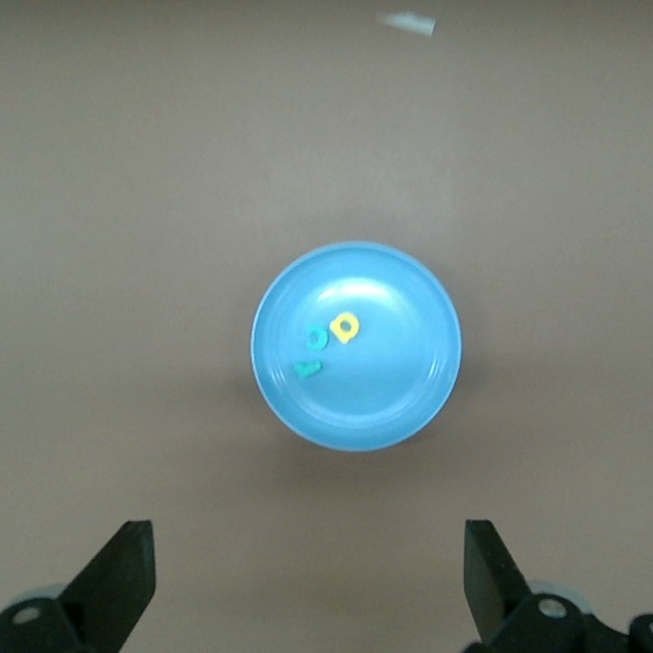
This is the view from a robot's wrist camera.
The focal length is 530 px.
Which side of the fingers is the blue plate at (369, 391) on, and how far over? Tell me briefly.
For the blue plate: 3.4 centimeters right.
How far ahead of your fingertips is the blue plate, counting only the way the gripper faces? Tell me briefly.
Approx. 35.1 centimeters.
